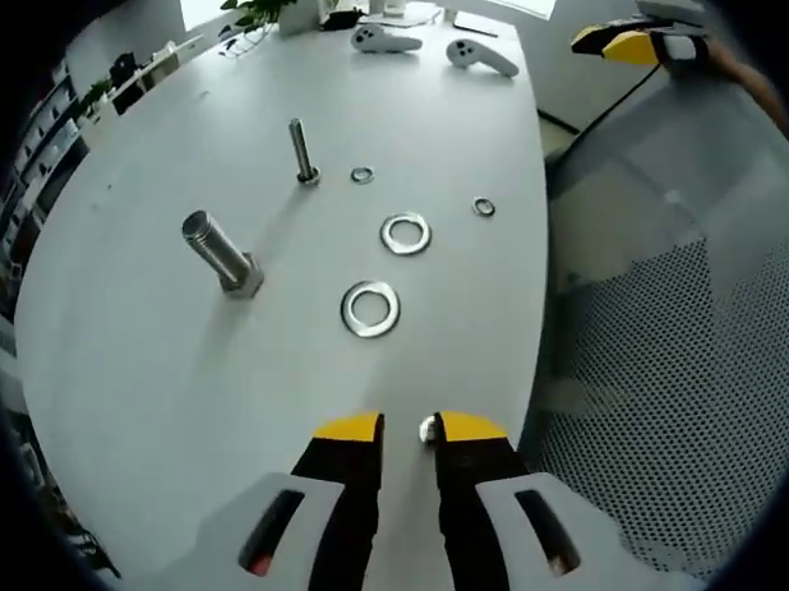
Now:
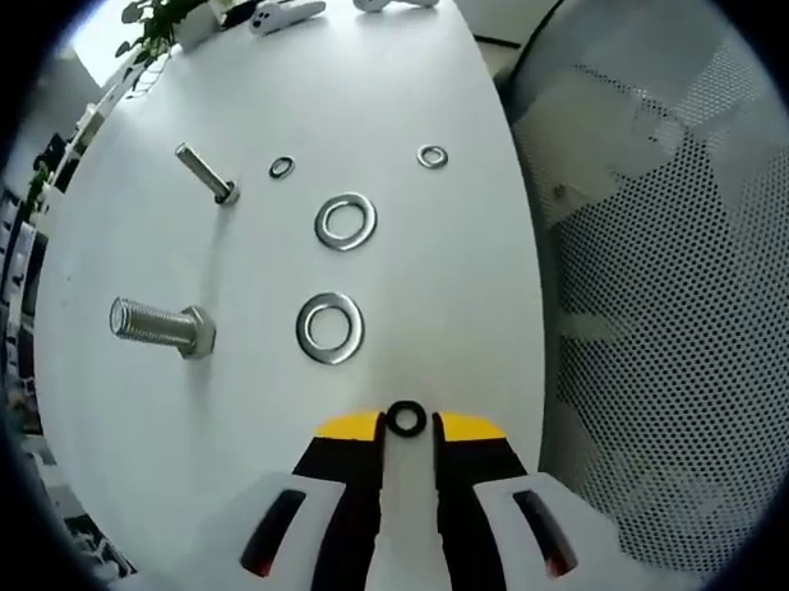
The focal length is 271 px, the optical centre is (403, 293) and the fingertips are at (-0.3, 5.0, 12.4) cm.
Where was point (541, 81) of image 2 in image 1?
[584, 170]
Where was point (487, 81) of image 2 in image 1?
[539, 156]
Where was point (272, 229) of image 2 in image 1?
[342, 219]
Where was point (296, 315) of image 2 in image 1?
[345, 291]
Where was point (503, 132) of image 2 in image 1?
[541, 205]
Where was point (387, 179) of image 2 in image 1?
[445, 212]
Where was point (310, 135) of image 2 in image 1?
[390, 157]
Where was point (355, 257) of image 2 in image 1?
[406, 263]
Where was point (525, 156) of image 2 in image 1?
[554, 232]
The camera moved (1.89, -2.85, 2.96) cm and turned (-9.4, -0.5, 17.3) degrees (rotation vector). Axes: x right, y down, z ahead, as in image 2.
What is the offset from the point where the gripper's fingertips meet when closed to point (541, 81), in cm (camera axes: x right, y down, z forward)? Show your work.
In image 1: (584, 170)
Lens distortion: too large to triangulate
Depth ≈ 15.7 cm
Right of the camera ≈ 12.0 cm
Down from the camera ≈ -18.5 cm
Offset = (right, down, depth) − fingertips = (12.0, -18.5, 15.7) − (-0.3, 5.0, 12.4) = (12.3, -23.5, 3.3) cm
Between the fingers? no
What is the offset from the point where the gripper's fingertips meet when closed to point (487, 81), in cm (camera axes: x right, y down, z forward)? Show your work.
In image 1: (539, 156)
Lens distortion: too large to triangulate
Depth ≈ 18.0 cm
Right of the camera ≈ 7.5 cm
Down from the camera ≈ -19.2 cm
Offset = (right, down, depth) − fingertips = (7.5, -19.2, 18.0) − (-0.3, 5.0, 12.4) = (7.8, -24.2, 5.6) cm
Between the fingers? no
